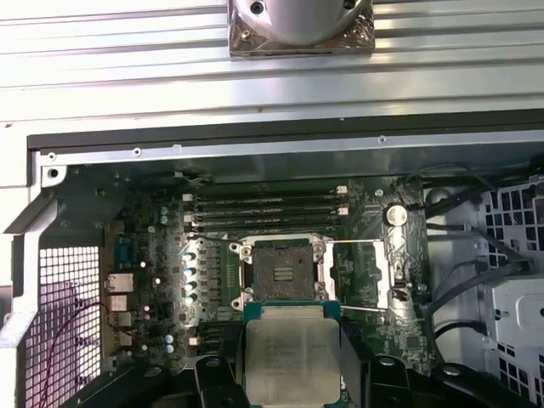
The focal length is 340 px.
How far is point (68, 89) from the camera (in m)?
0.37
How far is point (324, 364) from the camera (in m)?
0.15
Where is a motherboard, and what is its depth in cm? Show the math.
Position in the image: (202, 250)
Edge pixels: (109, 274), (428, 274)
Size in pixels = 428 - 109 = 319 px
True size ≈ 29.9 cm
Distance = focal length · true size / size in pixels = 340 · 29.9 / 319 = 31.9 cm
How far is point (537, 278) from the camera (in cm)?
24.6
